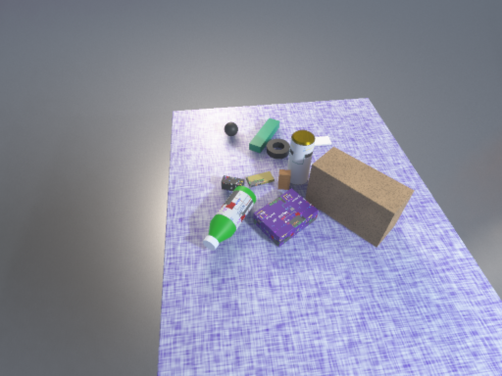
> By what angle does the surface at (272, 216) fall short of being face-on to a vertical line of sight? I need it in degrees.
0 deg
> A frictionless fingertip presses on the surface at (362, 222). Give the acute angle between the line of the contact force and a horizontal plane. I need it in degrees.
0 deg
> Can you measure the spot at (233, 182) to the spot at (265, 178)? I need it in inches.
3.3 inches
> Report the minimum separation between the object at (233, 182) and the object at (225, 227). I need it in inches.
0.8 inches
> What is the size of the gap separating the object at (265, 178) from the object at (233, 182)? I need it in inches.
0.4 inches
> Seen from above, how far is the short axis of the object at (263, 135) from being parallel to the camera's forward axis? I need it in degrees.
63 deg
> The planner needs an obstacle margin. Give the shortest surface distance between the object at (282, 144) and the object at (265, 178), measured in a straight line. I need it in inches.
2.2 inches
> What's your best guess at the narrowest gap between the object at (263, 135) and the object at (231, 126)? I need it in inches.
2.1 inches
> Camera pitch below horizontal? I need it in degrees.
48 deg
